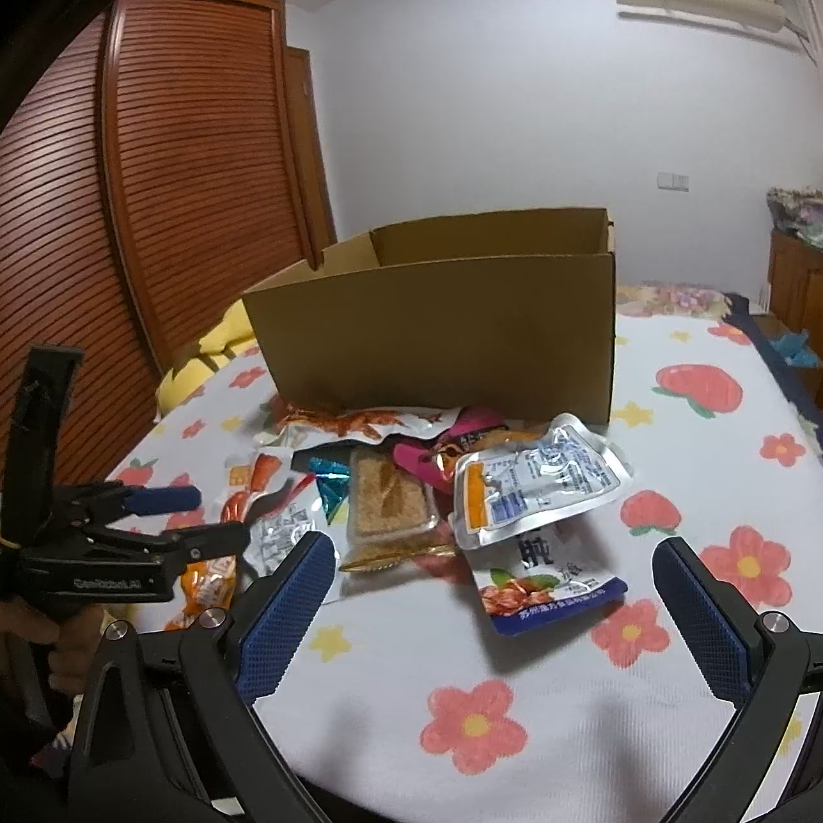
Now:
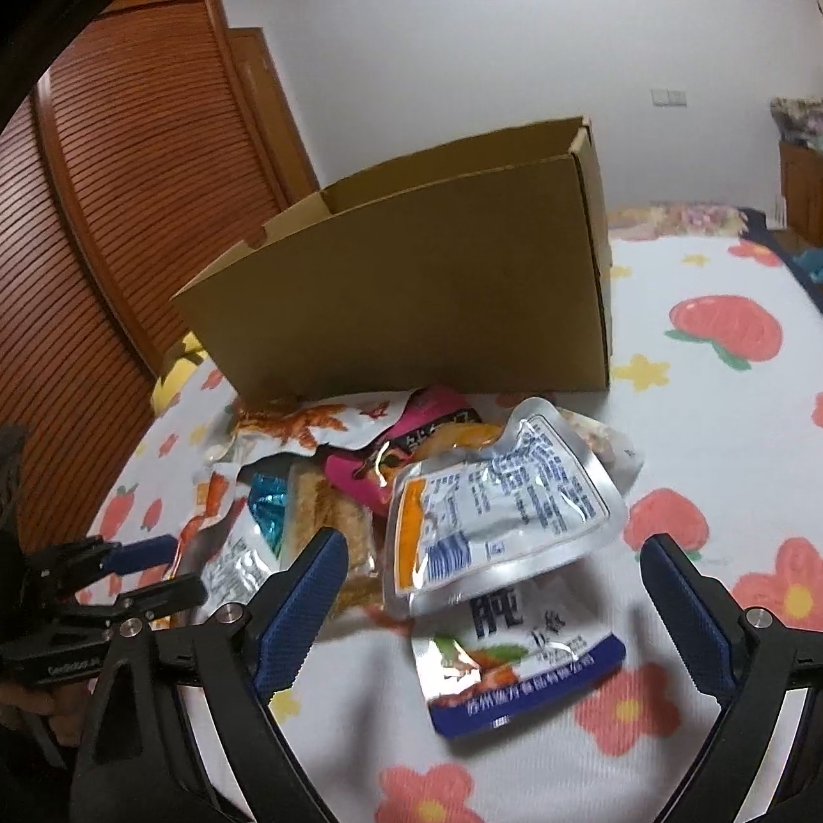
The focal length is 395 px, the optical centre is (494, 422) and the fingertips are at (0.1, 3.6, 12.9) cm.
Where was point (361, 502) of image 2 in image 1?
[424, 480]
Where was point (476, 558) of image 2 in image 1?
[530, 507]
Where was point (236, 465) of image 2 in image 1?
[288, 449]
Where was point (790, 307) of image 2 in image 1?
[752, 376]
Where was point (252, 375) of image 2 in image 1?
[299, 378]
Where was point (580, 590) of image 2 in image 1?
[592, 550]
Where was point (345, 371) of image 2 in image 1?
[391, 388]
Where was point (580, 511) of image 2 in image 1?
[601, 481]
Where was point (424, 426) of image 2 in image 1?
[473, 432]
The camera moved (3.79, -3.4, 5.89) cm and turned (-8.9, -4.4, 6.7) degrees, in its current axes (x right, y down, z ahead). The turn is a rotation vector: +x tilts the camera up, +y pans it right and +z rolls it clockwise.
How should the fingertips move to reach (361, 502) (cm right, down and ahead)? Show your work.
Match in image 1: (424, 480)
Lens distortion: small
With the camera's turn undone = (424, 480) rotated by (8.9, 4.4, -6.7) degrees = (459, 424)
Shift in x = 459 - 361 = 98 px
Pixels from centre = 459 - 494 = -35 px
Depth = (focal length * move right - pixels from centre * move ahead) / shift = (395 * 3.79 - (-35) * 5.89) / 98 = (1497.05 - (-206.15)) / 98 = 1703.2 / 98 = 17.4 cm
Right of the camera ~ -6.2 cm
Down from the camera ~ 3.7 cm
Offset = (right, down, depth) - fingertips = (-6.2, 3.7, 17.4) - (0.1, 3.6, 12.9) = (-6.3, 0.1, 4.5) cm
Between the fingers? no
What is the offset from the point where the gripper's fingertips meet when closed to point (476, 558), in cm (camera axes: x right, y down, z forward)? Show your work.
Match in image 1: (530, 507)
Lens distortion: small
With the camera's turn undone = (530, 507) rotated by (8.9, 4.4, -6.7) degrees = (566, 439)
Shift in y = 439 - 558 = -119 px
Pixels from centre = 439 - 422 = 17 px
Depth = (focal length * move down - pixels from centre * move ahead) / shift = (395 * (-3.4) - 17 * 5.89) / (-119) = (-1343 - 100.13) / (-119) = -1443.13 / (-119) = 12.1 cm
Right of the camera = (x - centre x) * depth / focal length = (476 - 494) * 12.1 / 395 = -0.6 cm
Down from the camera = (y - centre y) * depth / focal length = (558 - 422) * 12.1 / 395 = 4.2 cm
Offset = (right, down, depth) - fingertips = (-0.6, 4.2, 12.1) - (0.1, 3.6, 12.9) = (-0.7, 0.6, -0.8) cm
Between the fingers? yes
